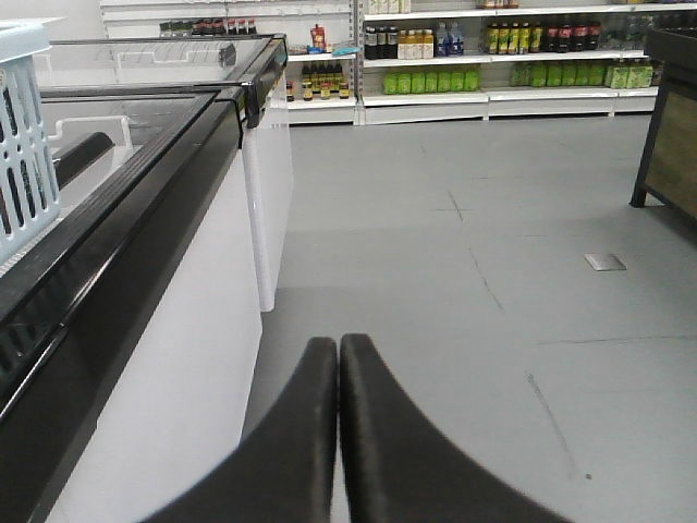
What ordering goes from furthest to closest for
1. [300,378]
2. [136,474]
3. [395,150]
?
[395,150], [136,474], [300,378]

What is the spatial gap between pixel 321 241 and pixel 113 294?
188.8 cm

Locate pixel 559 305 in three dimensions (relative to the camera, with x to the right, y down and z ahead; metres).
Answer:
(0.739, 0.224, 1.797)

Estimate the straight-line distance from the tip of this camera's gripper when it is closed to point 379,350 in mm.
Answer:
1533

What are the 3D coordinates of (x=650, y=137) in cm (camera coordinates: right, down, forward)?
(135.5, -43.3, 234.3)

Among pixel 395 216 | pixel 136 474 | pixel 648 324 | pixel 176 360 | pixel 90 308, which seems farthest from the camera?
pixel 395 216

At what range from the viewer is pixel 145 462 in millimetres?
486

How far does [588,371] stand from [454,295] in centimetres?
49.0

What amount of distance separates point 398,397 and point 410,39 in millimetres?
3967

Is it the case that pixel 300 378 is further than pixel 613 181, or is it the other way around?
pixel 613 181

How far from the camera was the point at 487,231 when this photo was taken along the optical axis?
231.3 cm

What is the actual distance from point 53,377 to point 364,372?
10.64 inches

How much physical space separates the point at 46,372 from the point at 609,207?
260.9 centimetres

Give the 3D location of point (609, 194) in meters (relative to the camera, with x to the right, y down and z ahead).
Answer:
(1.316, -0.211, 2.619)

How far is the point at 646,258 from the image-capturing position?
6.758 ft

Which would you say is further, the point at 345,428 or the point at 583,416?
the point at 583,416

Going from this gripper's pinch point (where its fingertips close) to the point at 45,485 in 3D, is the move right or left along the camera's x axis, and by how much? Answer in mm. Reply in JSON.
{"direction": "left", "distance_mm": 156}

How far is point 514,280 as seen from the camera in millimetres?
1944

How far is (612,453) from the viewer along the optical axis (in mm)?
1255

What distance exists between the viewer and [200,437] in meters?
0.670

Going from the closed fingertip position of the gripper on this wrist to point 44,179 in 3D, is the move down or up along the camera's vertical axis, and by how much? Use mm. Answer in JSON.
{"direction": "up", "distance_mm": 77}

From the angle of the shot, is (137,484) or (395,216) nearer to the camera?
(137,484)

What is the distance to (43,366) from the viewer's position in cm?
29.7

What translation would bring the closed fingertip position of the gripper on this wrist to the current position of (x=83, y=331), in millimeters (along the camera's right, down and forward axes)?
(-159, 29, 221)

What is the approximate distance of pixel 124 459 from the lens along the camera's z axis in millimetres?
439

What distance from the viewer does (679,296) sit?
5.968ft

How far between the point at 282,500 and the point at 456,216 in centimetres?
246.9
